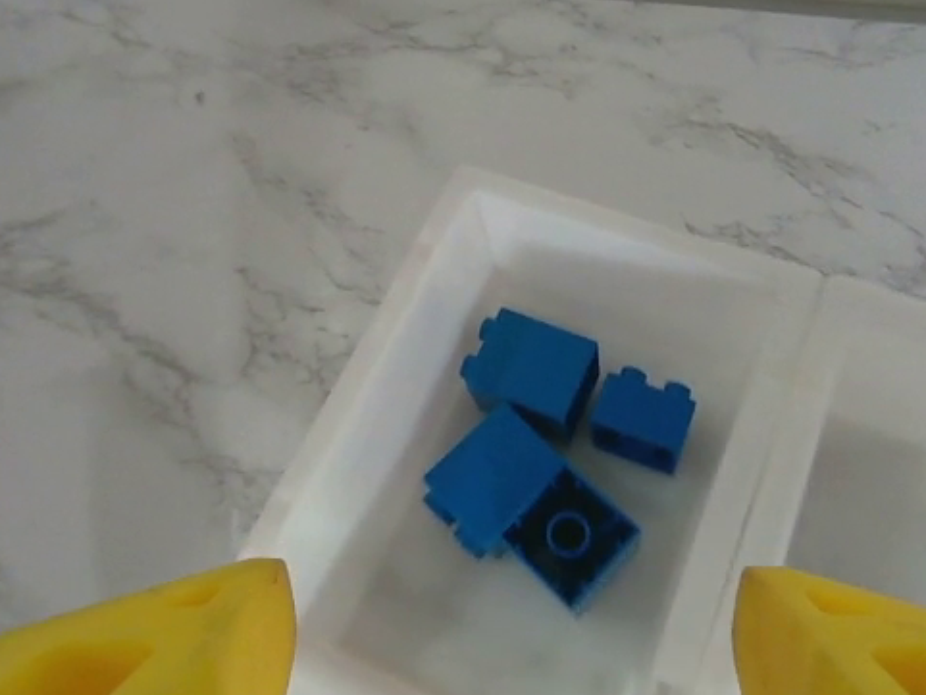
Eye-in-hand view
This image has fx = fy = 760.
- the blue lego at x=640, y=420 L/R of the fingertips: Right.
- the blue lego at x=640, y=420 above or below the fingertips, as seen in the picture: Above.
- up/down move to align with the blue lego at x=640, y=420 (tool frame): Down: 0.066 m.
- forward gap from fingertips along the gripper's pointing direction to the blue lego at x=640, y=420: 0.144 m.
